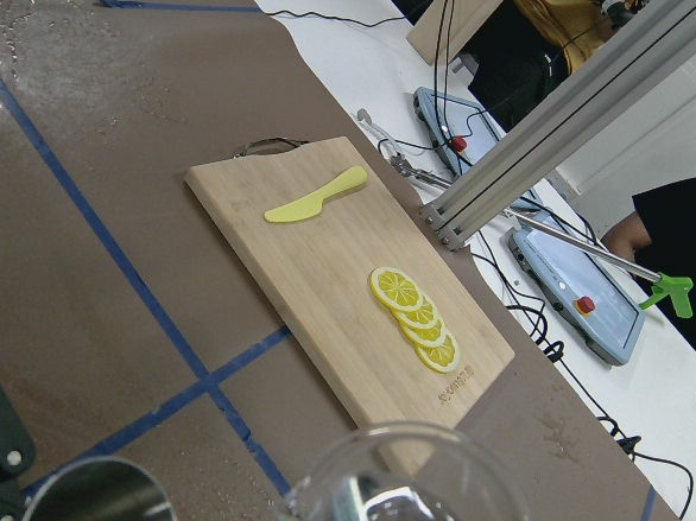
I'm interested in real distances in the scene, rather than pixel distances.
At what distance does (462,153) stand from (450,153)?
0.039 meters

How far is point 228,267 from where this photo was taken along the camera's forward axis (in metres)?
0.481

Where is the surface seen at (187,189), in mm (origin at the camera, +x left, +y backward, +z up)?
(147, -504, 65)

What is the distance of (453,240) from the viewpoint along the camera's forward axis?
2.205 feet

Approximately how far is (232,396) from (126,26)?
1.368 feet

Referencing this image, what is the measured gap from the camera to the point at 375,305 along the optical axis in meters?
0.533

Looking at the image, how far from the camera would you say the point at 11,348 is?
1.140 ft

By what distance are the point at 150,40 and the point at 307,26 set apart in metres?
0.513

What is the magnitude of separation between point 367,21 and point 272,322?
0.947 m

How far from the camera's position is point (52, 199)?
0.421 meters

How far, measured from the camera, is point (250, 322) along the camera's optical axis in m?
0.462

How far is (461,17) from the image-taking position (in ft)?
3.962

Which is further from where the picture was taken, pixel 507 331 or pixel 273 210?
pixel 507 331

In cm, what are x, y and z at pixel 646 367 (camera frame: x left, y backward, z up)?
(-57.4, -105.2, -20.6)

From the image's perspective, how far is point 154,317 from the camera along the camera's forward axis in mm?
415

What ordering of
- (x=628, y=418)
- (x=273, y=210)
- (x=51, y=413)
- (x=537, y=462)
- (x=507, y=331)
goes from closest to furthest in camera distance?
(x=51, y=413), (x=273, y=210), (x=537, y=462), (x=507, y=331), (x=628, y=418)

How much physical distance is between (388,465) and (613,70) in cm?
41.9

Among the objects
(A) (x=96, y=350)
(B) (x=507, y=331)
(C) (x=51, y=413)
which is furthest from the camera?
(B) (x=507, y=331)

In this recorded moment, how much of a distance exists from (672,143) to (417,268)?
80.29 inches

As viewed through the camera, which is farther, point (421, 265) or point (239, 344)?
point (421, 265)

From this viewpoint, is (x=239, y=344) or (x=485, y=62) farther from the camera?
(x=485, y=62)

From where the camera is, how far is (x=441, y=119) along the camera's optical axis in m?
1.071

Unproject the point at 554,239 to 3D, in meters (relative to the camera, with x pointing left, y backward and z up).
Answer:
(-0.402, -1.069, 0.042)
